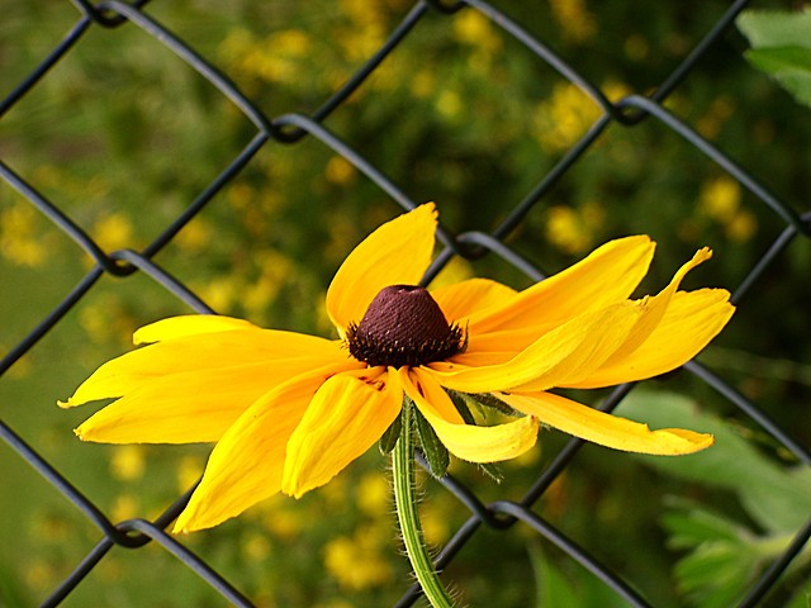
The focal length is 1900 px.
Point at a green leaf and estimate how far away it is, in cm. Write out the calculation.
Position in the image: (726, 461)
Endpoints: (627, 398), (807, 517)
Apparent size = sqrt((807 - 627)**2 + (517 - 398)**2) = 216 px
Real size ~ 5.0 cm
Distance from the camera = focal length * real size / apparent size = 1900 * 5.0 / 216 = 44.0 cm
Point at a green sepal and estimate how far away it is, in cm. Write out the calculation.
Position in the image: (470, 419)
Endpoints: (465, 393), (498, 483)
Apparent size = sqrt((498 - 465)**2 + (483 - 393)**2) = 96 px
Real size ~ 1.5 cm
Distance from the camera = focal length * real size / apparent size = 1900 * 1.5 / 96 = 29.7 cm
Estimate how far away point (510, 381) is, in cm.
27.4
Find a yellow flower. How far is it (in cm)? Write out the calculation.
Position in the image: (397, 356)
Endpoints: (77, 432), (731, 310)
Apparent size = sqrt((731 - 77)**2 + (432 - 310)**2) = 665 px
Real size ~ 10.2 cm
Distance from the camera = focal length * real size / apparent size = 1900 * 10.2 / 665 = 29.1 cm
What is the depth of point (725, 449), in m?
0.439
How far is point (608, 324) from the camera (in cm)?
26.6
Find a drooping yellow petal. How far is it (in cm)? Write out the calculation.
Position in the image: (207, 359)
Endpoints: (60, 402), (338, 343)
Apparent size = sqrt((338 - 60)**2 + (402 - 343)**2) = 284 px
Real size ~ 4.4 cm
Distance from the camera = focal length * real size / apparent size = 1900 * 4.4 / 284 = 29.4 cm
